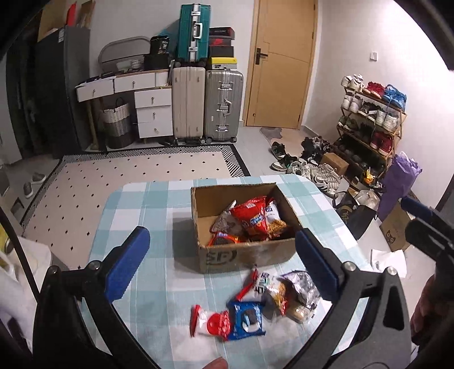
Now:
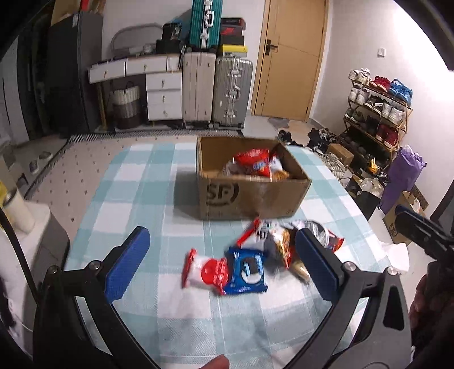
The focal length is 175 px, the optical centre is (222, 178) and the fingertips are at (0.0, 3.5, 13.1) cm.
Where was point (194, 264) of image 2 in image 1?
[200, 319]
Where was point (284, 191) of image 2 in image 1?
[280, 246]
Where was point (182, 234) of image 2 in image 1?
[185, 289]
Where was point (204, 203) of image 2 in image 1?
[204, 263]
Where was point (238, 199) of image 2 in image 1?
[236, 259]
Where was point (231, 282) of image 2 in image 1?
[234, 332]
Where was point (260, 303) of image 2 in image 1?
[259, 344]
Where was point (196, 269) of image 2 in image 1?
[202, 323]
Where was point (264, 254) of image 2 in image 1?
[262, 304]
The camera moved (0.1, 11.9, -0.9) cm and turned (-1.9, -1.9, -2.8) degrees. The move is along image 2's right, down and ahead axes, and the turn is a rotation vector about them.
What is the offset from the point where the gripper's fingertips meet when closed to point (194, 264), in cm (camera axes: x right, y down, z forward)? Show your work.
Match in image 1: (200, 319)
Lens distortion: too large to triangulate
Depth ≈ 28.7 cm
Right of the camera ≈ -5.1 cm
Down from the camera ≈ 15.5 cm
Offset = (right, down, depth) - fingertips = (-5.1, 15.5, 28.7) - (0.0, 3.5, 13.1) = (-5.1, 12.0, 15.6) cm
Would the fingertips close on that exact spot? no
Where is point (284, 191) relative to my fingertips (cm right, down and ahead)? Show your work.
Match in image 1: (280, 246)
Lens distortion: too large to triangulate
Depth ≈ 36.3 cm
Right of the camera ≈ 13.5 cm
Down from the camera ≈ 2.9 cm
Offset = (right, down, depth) - fingertips = (13.5, 2.9, 36.3) - (0.0, 3.5, 13.1) = (13.5, -0.6, 23.2) cm
Would the fingertips close on that exact spot? no
